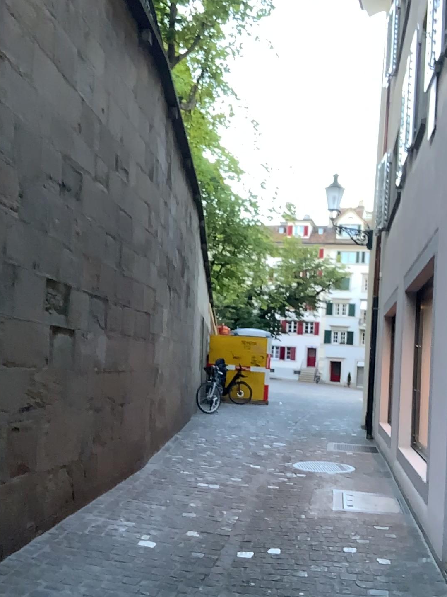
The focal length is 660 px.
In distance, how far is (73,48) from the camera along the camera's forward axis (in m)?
4.71

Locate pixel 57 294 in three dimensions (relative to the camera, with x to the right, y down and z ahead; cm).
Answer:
(-113, -3, 458)

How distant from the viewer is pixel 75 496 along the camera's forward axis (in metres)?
4.97

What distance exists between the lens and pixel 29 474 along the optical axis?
4.08 meters

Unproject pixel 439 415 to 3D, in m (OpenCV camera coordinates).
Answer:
(1.42, 0.77, 4.31)

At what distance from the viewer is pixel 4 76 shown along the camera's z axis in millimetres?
3788

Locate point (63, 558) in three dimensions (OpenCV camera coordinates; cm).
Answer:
(-91, 148, 381)

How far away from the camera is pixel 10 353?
12.6 feet

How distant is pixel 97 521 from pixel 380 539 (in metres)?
1.96

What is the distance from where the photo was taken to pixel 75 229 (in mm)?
4912

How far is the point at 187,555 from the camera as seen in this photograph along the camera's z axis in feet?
13.3

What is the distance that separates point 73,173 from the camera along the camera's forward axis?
189 inches

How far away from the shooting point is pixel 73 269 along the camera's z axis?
4880 mm
